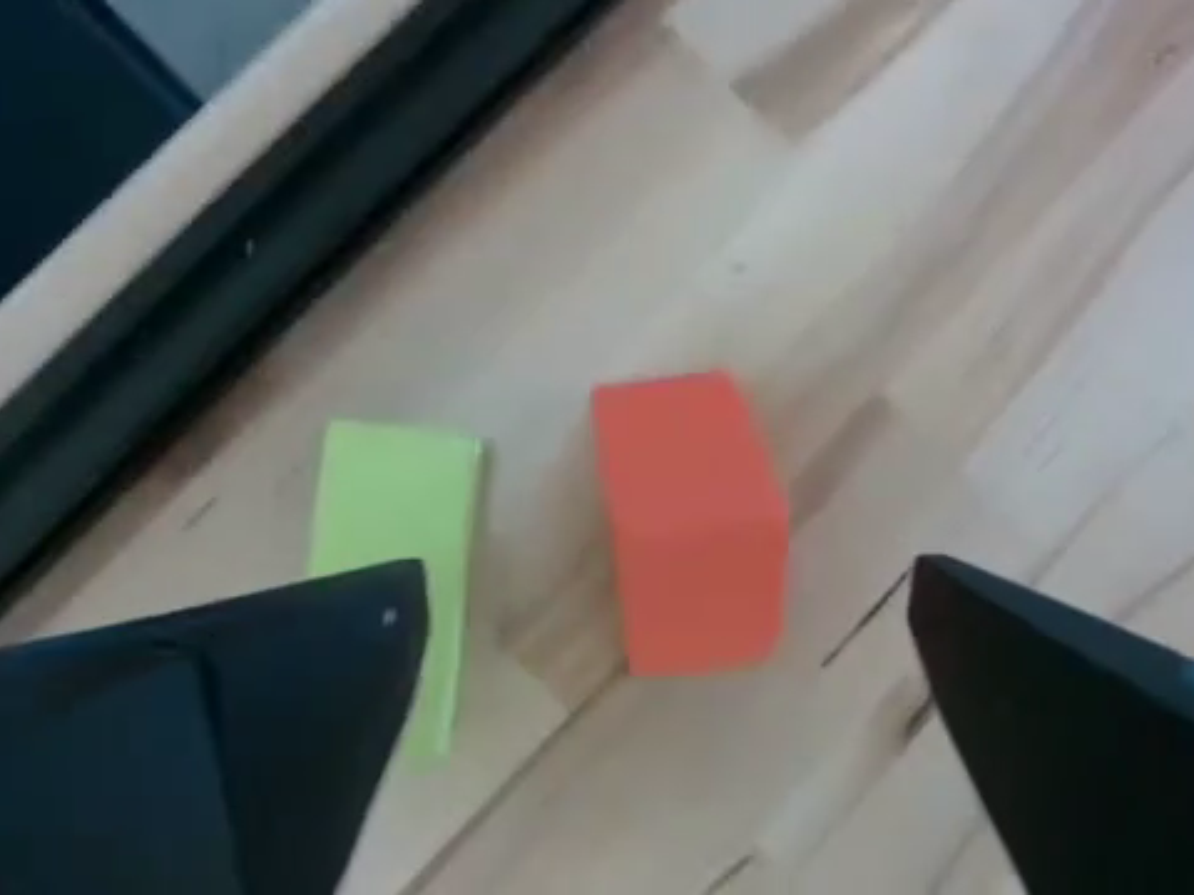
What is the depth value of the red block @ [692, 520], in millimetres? 141 millimetres
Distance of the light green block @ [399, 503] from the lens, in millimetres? 146 millimetres
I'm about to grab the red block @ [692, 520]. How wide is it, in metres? 0.031 metres
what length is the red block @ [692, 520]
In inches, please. 2.2 inches
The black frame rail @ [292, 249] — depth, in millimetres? 149 millimetres
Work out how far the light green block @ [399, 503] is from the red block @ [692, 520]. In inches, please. 2.1 inches
